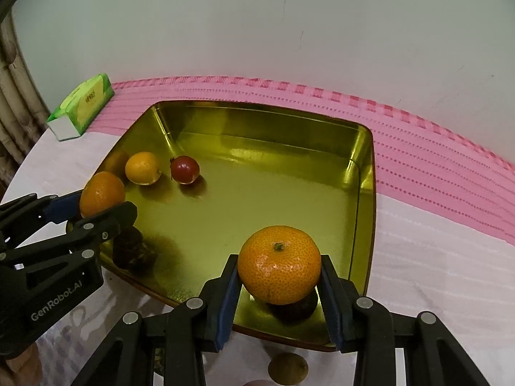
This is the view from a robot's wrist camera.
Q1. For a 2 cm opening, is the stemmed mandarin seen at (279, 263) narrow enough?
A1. Nope

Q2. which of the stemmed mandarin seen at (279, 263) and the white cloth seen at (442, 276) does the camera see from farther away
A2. The white cloth

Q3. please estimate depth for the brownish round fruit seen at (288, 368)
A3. ~10.9 cm

